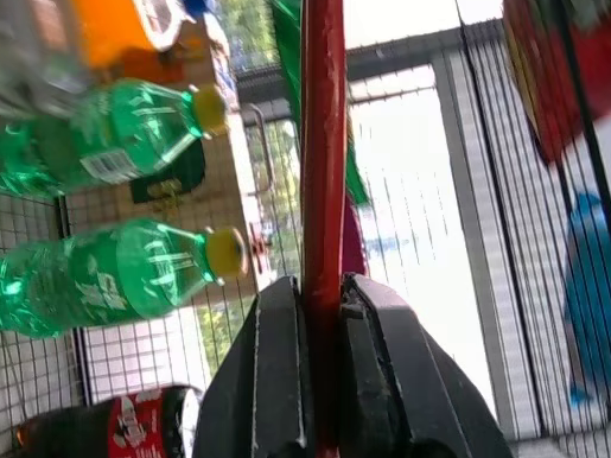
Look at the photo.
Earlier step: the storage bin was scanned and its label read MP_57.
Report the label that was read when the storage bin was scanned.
MP_57
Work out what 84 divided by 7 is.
12
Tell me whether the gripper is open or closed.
Closed, around a red object
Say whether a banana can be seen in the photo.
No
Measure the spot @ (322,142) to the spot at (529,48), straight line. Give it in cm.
25.3 centimetres.
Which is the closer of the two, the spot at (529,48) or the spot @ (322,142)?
The spot @ (322,142).
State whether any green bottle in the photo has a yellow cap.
Yes, there are green bottles with yellow caps.
